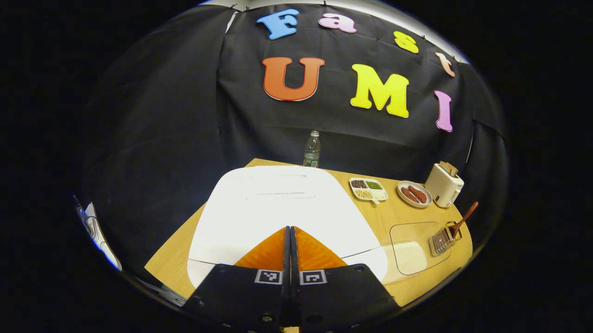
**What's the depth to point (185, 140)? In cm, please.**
It's 58.9 centimetres away.

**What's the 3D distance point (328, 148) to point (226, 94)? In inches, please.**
~25.4 inches

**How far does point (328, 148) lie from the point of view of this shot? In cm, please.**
71.8 centimetres from the camera.

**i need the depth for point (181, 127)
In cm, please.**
I'd say 54.6 centimetres.

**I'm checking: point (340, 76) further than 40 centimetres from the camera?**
Yes.

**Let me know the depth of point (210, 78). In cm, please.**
It's about 55.8 centimetres away.

